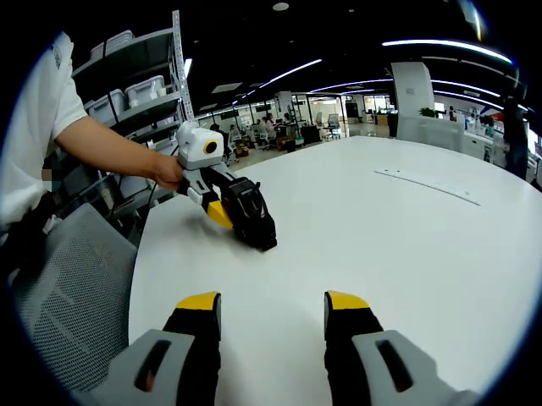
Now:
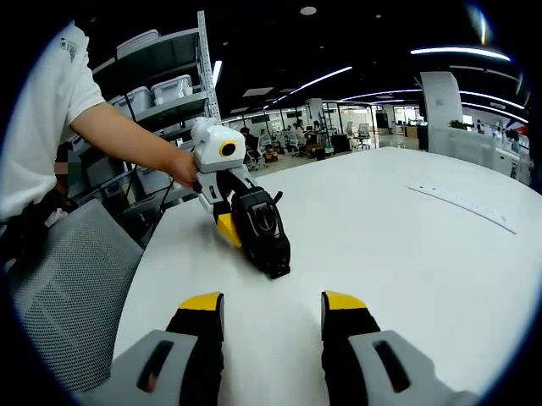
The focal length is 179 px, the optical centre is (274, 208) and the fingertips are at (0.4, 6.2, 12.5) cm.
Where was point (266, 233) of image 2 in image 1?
[254, 213]
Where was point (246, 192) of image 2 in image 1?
[233, 182]
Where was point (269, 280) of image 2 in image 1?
[261, 253]
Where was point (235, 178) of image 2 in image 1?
[216, 173]
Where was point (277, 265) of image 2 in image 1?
[266, 241]
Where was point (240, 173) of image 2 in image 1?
[221, 169]
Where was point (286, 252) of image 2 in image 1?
[272, 228]
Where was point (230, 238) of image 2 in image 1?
[222, 223]
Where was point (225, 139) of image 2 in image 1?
[208, 138]
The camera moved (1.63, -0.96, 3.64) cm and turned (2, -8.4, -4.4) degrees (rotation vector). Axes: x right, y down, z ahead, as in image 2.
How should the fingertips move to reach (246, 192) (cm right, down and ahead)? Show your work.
In image 1: (233, 182)
Lens distortion: too large to triangulate
Estimated depth ≈ 20.4 cm
Right of the camera = (x - centre x) × depth / focal length = (246 - 274) × 20.4 / 179 = -3.2 cm
Down from the camera = (y - centre y) × depth / focal length = (192 - 208) × 20.4 / 179 = -1.8 cm
Offset = (right, down, depth) - fingertips = (-3.2, -1.8, 20.4) - (0.4, 6.2, 12.5) = (-3.6, -8.0, 7.9) cm
Between the fingers? no
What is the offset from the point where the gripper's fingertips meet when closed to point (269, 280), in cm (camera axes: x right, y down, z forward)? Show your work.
In image 1: (261, 253)
Lens distortion: too large to triangulate
Estimated depth ≈ 18.6 cm
Right of the camera ≈ -0.5 cm
Down from the camera ≈ 7.9 cm
Offset = (right, down, depth) - fingertips = (-0.5, 7.9, 18.6) - (0.4, 6.2, 12.5) = (-0.9, 1.7, 6.1) cm
Between the fingers? no
